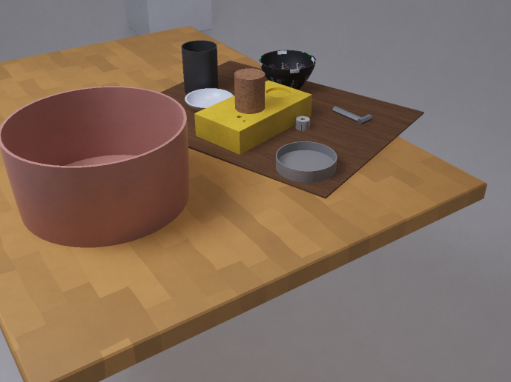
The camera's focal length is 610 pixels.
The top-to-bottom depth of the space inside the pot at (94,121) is 4 in.
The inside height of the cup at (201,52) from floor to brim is 3 in.
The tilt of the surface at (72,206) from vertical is 2°.
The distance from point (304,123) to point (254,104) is 3 in.
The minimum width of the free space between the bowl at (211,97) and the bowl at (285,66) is 3 in.
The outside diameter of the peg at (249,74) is 2 in.
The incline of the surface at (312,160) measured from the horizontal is 0°.
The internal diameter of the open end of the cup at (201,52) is 2 in.
